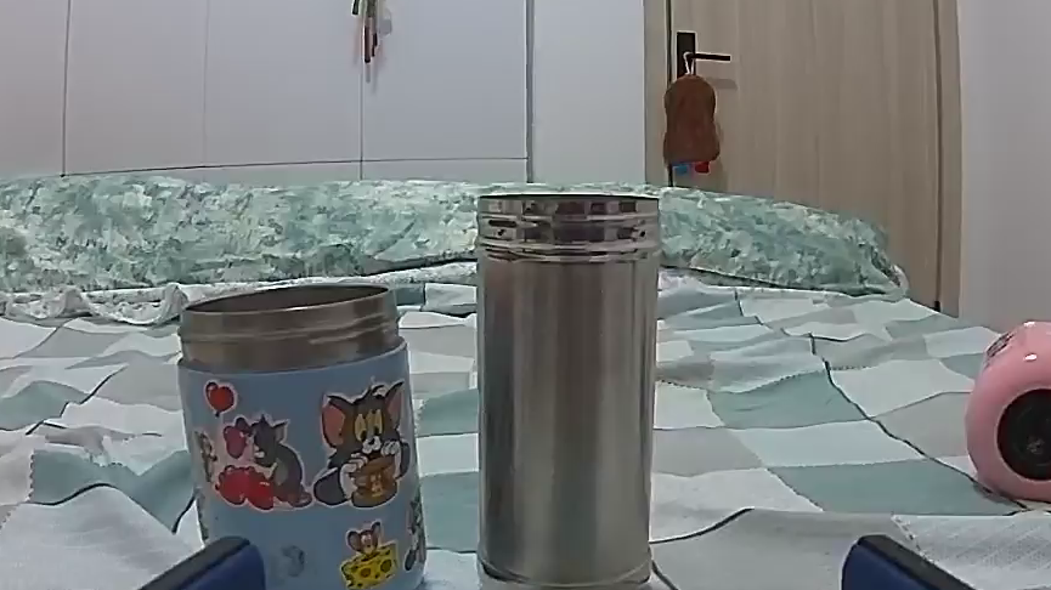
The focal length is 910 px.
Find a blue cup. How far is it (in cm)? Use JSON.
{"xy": [300, 423], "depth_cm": 27.6}
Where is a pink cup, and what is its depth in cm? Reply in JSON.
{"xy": [1043, 412], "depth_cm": 39.0}
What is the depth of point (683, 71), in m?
2.323
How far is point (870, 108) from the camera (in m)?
2.372
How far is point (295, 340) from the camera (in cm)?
28.1
